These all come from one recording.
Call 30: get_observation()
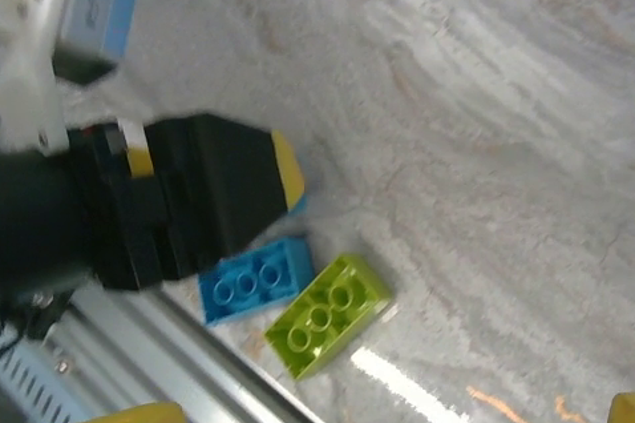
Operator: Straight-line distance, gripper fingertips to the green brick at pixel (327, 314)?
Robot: roughly 18.0 centimetres
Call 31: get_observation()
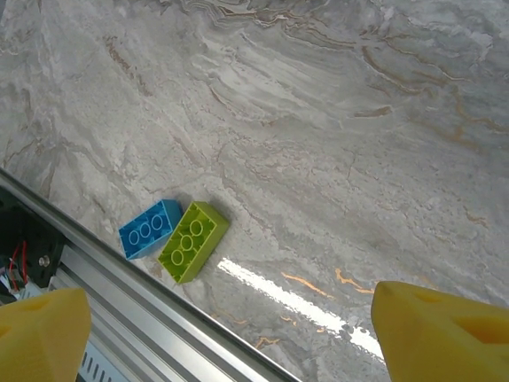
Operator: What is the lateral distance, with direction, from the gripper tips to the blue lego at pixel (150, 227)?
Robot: left by 6.9 centimetres
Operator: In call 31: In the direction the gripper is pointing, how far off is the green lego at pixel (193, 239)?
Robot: roughly 16.4 centimetres
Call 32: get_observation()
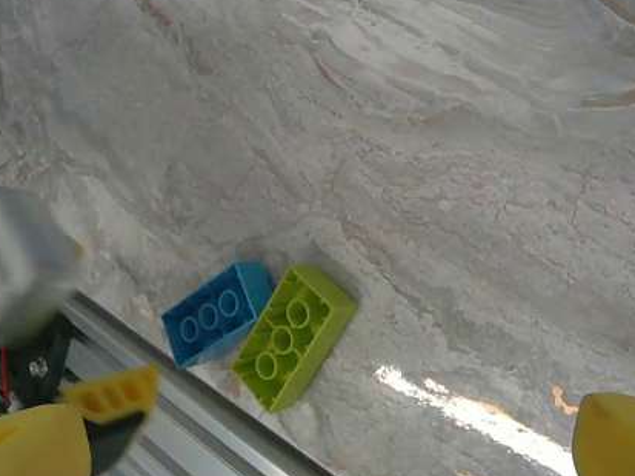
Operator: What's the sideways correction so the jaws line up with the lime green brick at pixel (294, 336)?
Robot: left by 1.4 centimetres
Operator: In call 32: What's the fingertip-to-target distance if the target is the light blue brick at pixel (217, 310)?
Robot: roughly 22.0 centimetres
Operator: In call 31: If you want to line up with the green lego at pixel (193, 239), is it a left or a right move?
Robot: left
